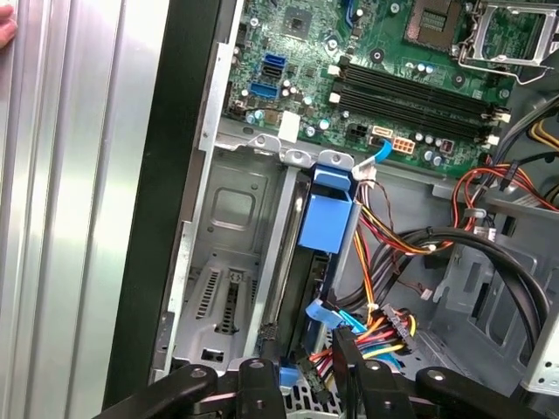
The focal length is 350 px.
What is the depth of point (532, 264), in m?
0.245
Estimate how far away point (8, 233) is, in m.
0.320
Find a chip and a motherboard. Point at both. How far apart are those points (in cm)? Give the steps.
Chip: pixel (433, 19), depth ≈ 29.3 cm
Motherboard: pixel (348, 76), depth ≈ 29.0 cm
Offset in the image plane ≈ 9.0 cm
Depth offset = 29.3 - 29.0 = 0.3 cm
Distance = √(offset in the image plane² + depth offset²) = √(9.0² + 0.3²) = 9.0 cm
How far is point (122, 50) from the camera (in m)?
0.300
